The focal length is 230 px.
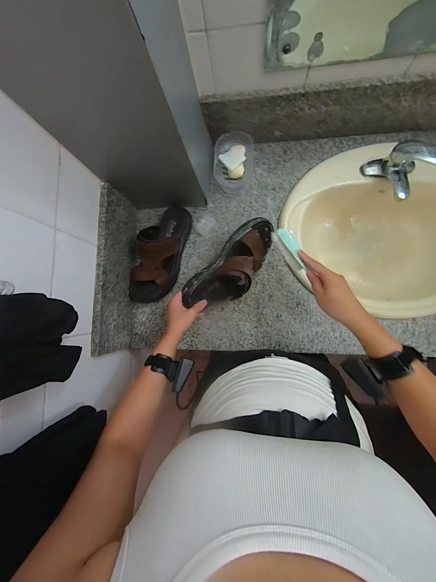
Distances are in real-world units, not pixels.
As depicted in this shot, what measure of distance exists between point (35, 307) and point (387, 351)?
523mm

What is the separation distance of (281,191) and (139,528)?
69.9 cm

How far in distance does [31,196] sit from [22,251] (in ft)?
0.305

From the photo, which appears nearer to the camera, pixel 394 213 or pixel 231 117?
pixel 231 117

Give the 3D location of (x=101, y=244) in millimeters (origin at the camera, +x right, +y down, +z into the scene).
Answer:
(-270, -107, 532)

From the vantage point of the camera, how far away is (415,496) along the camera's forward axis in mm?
219

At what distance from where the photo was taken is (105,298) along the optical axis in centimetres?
53.5

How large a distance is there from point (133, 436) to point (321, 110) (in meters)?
0.793

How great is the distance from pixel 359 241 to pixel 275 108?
435mm

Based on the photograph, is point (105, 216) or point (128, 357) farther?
point (128, 357)

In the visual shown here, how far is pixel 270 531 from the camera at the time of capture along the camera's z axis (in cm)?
17.5

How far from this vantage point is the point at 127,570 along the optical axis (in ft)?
0.534

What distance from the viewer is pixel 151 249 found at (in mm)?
602

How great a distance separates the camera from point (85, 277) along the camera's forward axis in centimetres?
50.0

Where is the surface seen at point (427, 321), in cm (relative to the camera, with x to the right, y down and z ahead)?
(51.1, 7.4, 56.0)

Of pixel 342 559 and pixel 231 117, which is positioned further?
pixel 231 117

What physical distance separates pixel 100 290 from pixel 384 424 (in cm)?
70.8

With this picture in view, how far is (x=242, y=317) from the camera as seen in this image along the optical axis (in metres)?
0.624

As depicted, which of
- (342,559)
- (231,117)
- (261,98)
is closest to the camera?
(342,559)

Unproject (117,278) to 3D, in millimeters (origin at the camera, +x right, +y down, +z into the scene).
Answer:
(-257, -33, 584)

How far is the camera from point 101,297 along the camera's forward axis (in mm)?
523

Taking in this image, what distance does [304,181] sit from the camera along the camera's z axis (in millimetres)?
631

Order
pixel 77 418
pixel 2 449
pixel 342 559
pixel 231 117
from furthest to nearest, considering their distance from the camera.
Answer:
1. pixel 231 117
2. pixel 77 418
3. pixel 2 449
4. pixel 342 559
